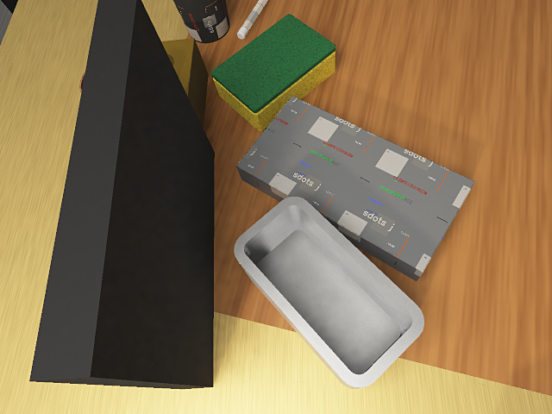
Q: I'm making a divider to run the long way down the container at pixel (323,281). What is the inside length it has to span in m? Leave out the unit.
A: 0.110
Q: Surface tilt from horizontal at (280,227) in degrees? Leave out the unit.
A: 90
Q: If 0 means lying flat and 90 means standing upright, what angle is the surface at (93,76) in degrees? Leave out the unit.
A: 0
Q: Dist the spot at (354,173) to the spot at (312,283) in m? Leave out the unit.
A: 0.091
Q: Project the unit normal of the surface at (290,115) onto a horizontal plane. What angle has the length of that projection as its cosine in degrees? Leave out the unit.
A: 90
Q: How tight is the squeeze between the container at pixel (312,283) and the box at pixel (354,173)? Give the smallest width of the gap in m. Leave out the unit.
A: 0.006
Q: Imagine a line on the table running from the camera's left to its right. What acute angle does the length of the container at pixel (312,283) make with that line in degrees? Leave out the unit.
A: 49
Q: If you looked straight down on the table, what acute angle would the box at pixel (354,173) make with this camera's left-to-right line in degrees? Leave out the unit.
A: 35
